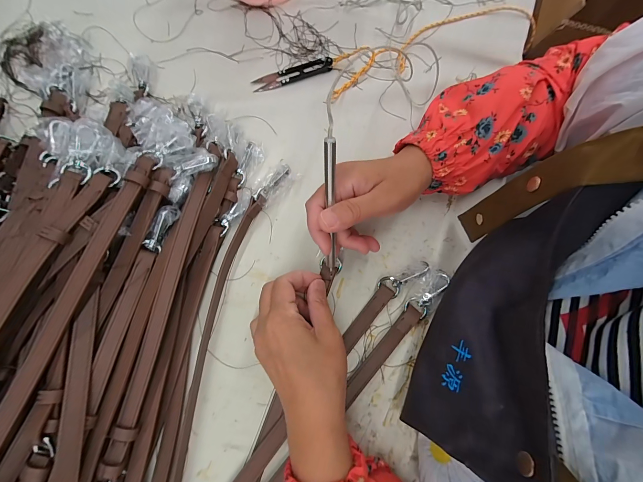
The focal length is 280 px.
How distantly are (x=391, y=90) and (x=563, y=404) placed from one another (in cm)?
33.9

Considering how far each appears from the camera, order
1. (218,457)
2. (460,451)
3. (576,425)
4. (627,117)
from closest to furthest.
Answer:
1. (576,425)
2. (460,451)
3. (627,117)
4. (218,457)

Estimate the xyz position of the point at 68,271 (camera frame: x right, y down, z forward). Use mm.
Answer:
(-219, 26, 245)

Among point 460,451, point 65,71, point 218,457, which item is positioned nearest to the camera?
point 460,451

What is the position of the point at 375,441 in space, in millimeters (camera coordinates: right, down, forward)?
(50, 186, 263)

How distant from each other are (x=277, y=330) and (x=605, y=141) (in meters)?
0.247

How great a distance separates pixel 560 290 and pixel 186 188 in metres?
0.323

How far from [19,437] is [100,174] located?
0.221 m

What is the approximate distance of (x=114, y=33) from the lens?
0.365 meters

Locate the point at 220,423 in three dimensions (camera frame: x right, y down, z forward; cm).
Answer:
(-9.6, 17.4, 27.1)

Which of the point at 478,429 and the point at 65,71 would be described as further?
the point at 65,71

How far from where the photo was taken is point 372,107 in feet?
1.152

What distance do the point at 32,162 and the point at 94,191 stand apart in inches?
4.39

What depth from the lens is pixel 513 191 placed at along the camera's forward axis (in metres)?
0.218

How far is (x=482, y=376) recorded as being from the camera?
0.671 feet

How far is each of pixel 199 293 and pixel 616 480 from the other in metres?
0.320

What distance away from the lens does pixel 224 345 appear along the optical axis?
288 mm

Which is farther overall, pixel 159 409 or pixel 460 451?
pixel 159 409

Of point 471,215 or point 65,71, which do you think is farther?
point 65,71

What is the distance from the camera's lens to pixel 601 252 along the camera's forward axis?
0.175 metres

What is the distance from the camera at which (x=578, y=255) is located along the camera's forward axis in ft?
0.625

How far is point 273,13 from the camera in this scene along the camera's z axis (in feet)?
1.203

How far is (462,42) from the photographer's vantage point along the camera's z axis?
36.3 cm
